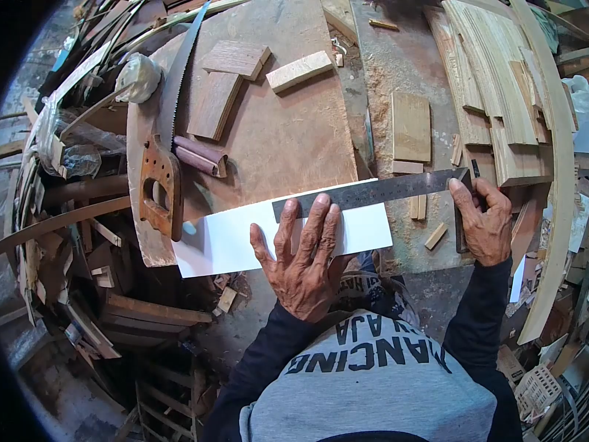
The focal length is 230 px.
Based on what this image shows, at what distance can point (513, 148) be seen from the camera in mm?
185

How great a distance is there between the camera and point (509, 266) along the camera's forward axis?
17.3 cm

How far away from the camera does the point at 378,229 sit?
249mm

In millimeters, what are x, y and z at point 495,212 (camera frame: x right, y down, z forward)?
(221, -12, 177)

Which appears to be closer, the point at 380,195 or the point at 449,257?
the point at 380,195

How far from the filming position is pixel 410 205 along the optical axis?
32.2 cm

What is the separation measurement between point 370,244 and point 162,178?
28.4 cm

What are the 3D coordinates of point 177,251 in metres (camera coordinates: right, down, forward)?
(-0.182, 0.045, 0.313)

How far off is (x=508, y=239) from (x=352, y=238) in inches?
7.76

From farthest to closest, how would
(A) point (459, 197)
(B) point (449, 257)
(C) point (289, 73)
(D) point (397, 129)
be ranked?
(B) point (449, 257) > (D) point (397, 129) > (C) point (289, 73) > (A) point (459, 197)

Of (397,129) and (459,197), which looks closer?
(459,197)

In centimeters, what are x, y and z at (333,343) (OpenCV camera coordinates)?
(5.0, 17.1, 28.1)

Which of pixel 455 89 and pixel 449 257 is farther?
pixel 449 257

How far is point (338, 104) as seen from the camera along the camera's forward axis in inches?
9.80

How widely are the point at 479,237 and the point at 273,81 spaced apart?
30.6 centimetres

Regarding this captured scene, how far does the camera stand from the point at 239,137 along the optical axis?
0.281 m

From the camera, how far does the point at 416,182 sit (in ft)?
0.764

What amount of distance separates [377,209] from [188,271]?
0.283 m

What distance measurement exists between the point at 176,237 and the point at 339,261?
0.214 meters

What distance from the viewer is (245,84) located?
0.877 ft

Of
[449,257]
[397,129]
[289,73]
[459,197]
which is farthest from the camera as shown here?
[449,257]

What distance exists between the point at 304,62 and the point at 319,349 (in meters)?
0.377

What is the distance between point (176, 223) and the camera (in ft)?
0.883
